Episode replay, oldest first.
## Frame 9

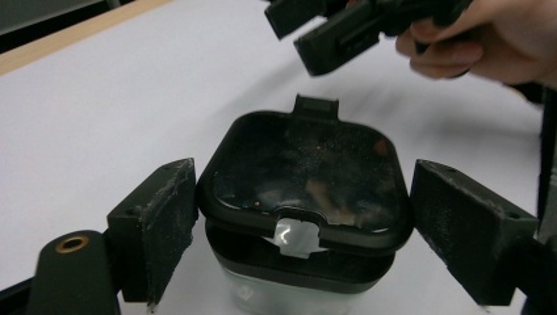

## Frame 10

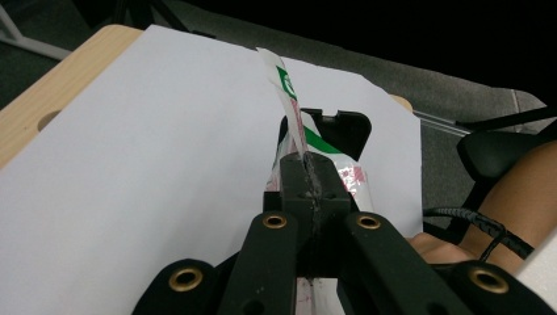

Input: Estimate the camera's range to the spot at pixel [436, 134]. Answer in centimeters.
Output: 137.0 cm
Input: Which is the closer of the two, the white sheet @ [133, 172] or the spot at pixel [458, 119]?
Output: the white sheet @ [133, 172]
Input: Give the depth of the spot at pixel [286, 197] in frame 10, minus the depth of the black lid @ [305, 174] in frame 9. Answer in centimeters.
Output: -3.4 cm
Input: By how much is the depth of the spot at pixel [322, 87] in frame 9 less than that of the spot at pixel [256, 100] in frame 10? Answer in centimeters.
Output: 14.0 cm
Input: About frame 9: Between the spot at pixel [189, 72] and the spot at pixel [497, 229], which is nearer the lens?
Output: the spot at pixel [497, 229]
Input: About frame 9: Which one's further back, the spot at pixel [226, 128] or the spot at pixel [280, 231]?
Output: the spot at pixel [226, 128]
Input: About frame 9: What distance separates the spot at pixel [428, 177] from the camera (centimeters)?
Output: 8.9 cm
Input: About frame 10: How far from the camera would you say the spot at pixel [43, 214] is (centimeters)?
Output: 31.6 cm
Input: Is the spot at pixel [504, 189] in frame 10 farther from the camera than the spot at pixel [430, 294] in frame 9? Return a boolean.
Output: true
